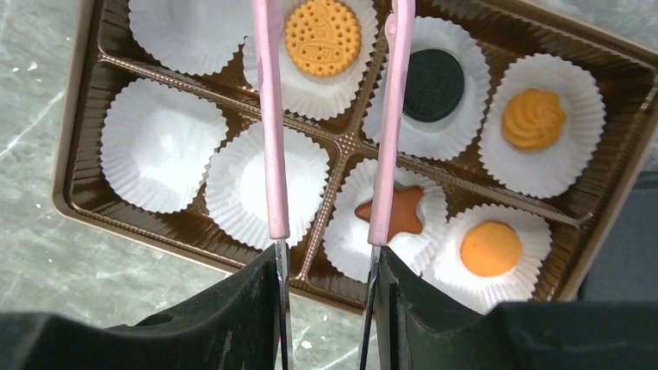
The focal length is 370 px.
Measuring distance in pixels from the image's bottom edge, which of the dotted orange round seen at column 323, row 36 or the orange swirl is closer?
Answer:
the orange swirl
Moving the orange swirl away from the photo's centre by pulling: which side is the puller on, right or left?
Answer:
right
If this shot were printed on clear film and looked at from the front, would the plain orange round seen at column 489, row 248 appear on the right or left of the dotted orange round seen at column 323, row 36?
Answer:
right
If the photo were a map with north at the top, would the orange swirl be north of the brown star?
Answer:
yes
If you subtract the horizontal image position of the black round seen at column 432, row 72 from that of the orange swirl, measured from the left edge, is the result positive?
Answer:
yes
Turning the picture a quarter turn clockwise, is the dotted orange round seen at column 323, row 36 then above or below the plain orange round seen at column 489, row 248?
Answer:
above
